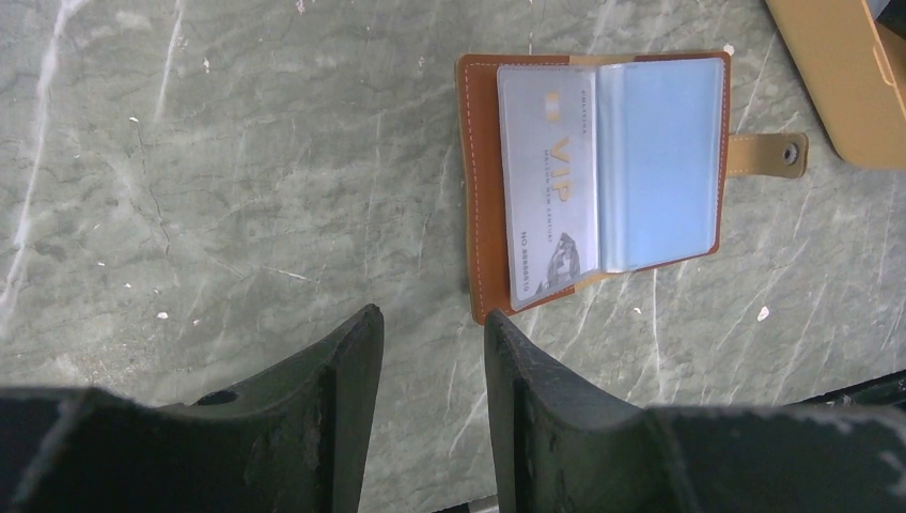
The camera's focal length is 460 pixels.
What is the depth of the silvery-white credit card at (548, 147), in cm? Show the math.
True size ≈ 9.2 cm
Edge pixels: (546, 66), (552, 293)
Size in the image = sqrt((552 - 546)^2 + (293 - 66)^2) = 227 px
Depth = focal length * true size / size in the image = 460 * 9.2 / 227 = 18.6 cm
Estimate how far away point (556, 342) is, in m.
0.233
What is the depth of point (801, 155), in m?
0.211
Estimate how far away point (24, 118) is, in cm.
14.1
